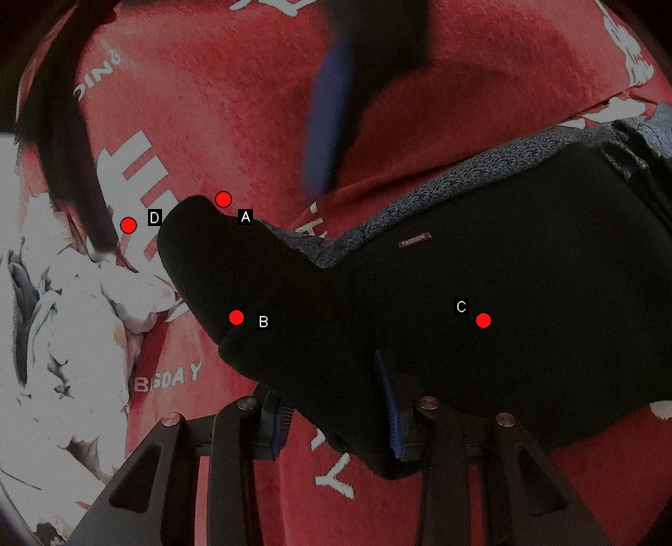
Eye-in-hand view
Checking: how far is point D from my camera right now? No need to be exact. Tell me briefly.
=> Roughly 285 mm from the viewpoint.
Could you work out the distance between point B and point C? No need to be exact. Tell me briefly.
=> Estimated: 105 mm.
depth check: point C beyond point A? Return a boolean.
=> false
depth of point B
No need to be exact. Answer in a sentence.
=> It's roughly 66 mm from the lens.
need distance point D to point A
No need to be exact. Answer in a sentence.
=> They're about 169 mm apart.
